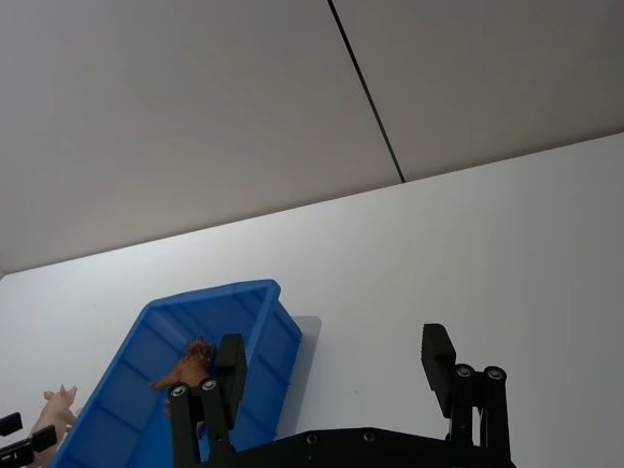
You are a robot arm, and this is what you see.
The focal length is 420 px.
How far from the camera would you say the point at (596, 429) is? -> Roughly 268 millimetres from the viewpoint.
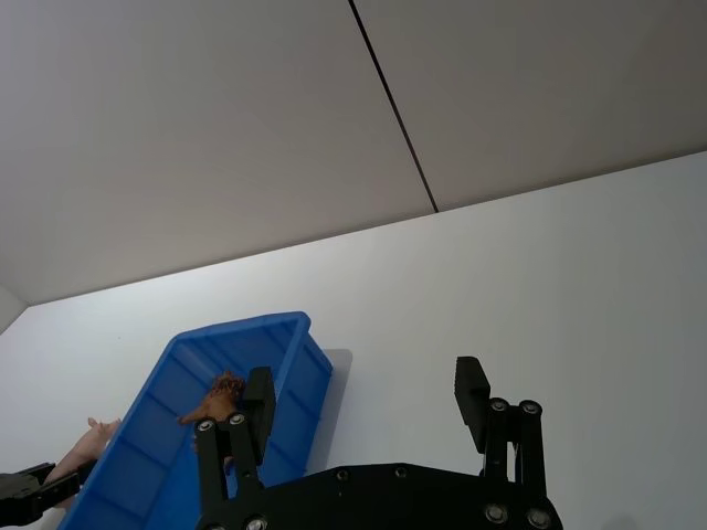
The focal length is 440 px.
How far from the camera would you say the point at (581, 387) is? -> Roughly 324 millimetres from the viewpoint.
